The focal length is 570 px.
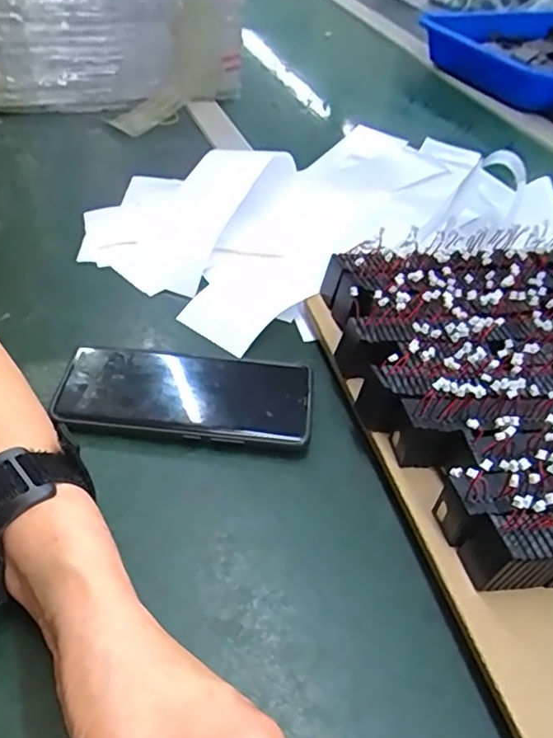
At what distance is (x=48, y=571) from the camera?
212 mm

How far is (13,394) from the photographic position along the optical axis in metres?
0.290

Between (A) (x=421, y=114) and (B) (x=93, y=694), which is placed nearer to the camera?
(B) (x=93, y=694)

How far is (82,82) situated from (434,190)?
0.409 meters

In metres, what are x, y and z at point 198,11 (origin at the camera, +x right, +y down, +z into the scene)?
(-0.090, -0.375, 0.710)

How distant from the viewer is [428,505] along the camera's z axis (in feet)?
1.042

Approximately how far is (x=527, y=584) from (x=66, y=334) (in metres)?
0.342

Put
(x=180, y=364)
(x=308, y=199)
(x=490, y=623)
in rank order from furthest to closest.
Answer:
(x=308, y=199) → (x=180, y=364) → (x=490, y=623)

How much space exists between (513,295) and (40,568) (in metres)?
0.333

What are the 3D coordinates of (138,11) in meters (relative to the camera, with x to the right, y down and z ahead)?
(-0.153, -0.373, 0.698)

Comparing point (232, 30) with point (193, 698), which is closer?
point (193, 698)

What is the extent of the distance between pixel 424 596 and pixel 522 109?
712 millimetres

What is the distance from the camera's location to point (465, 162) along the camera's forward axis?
0.689 metres

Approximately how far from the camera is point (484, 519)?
0.283 m

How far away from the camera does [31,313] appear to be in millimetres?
437

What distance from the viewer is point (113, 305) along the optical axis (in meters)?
0.452

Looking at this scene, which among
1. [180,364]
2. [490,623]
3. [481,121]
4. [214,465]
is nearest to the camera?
[490,623]

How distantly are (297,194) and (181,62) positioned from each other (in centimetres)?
25.6

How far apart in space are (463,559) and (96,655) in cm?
19.5

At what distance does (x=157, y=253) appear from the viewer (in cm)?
57.3

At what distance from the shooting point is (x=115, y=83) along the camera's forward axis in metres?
0.715

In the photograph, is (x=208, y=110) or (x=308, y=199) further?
(x=208, y=110)

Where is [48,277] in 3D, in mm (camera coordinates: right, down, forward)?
(-185, -69, 474)
